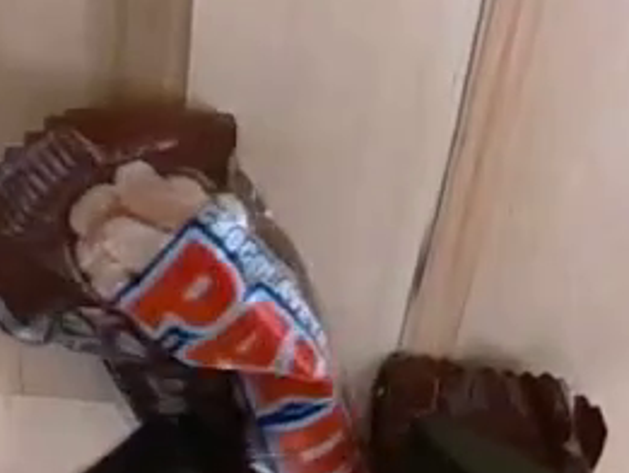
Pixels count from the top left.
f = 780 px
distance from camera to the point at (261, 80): 11 centimetres
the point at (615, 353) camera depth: 12 centimetres
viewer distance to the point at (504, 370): 12 centimetres
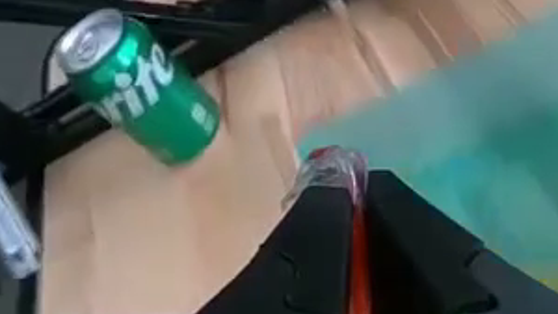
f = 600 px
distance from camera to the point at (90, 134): 56 centimetres
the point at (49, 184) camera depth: 55 centimetres
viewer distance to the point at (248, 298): 6 centimetres
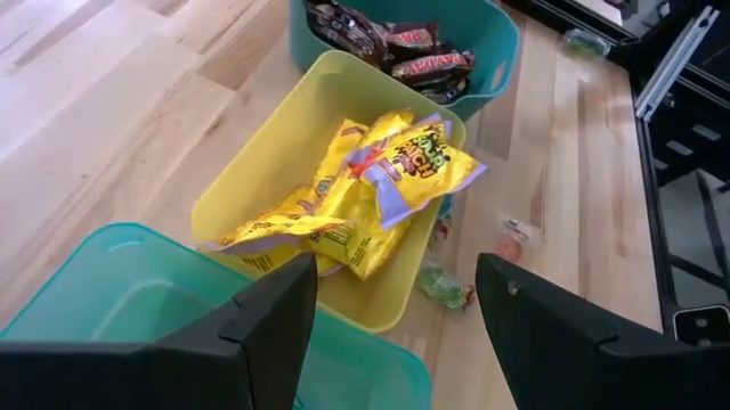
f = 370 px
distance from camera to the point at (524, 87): 46 centimetres
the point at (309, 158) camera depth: 31 centimetres
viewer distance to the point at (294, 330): 8 centimetres
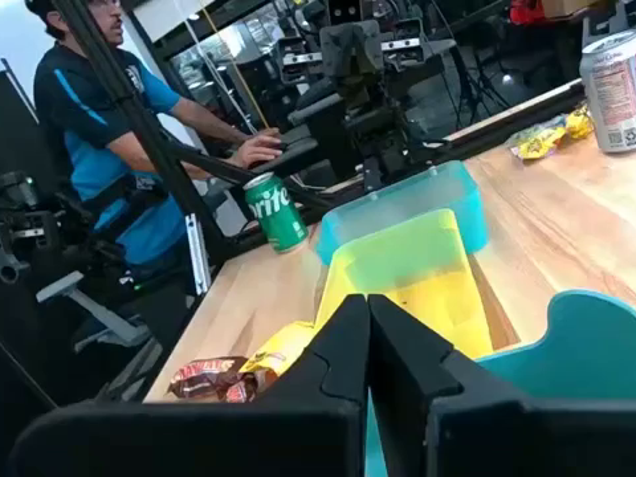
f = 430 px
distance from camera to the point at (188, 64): 351 centimetres
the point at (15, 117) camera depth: 218 centimetres
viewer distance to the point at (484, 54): 320 centimetres
